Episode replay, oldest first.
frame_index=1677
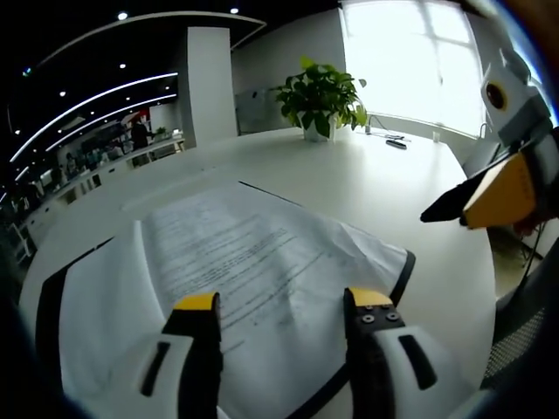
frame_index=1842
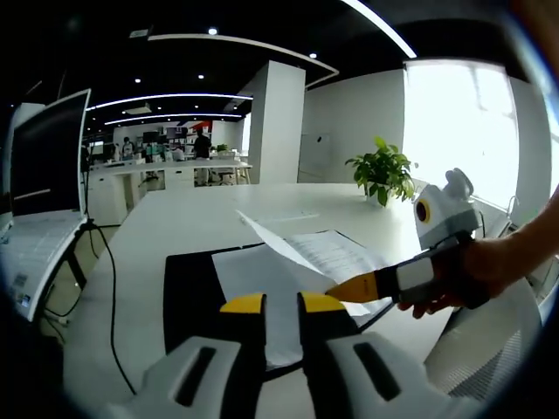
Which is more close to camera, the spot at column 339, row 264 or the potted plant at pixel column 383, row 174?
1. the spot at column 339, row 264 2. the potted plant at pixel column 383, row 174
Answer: 1
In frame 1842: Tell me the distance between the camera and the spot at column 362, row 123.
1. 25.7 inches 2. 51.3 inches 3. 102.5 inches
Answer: 3
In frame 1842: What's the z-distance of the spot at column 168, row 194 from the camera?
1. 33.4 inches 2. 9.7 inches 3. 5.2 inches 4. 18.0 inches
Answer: 1
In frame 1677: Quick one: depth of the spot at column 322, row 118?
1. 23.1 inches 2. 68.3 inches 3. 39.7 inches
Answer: 1
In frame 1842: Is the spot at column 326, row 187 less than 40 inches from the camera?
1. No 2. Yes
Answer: 1
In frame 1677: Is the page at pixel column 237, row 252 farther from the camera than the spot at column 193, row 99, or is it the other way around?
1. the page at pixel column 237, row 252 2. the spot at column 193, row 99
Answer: 2
